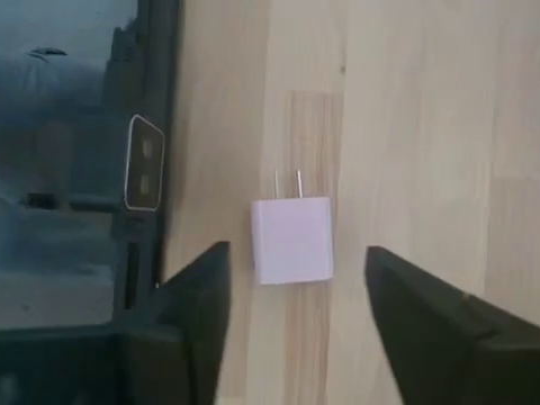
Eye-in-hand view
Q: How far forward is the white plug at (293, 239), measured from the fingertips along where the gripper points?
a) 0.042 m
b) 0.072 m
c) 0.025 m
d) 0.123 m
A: b
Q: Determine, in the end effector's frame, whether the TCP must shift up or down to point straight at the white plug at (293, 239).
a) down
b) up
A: a
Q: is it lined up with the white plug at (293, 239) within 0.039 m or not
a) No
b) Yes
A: b
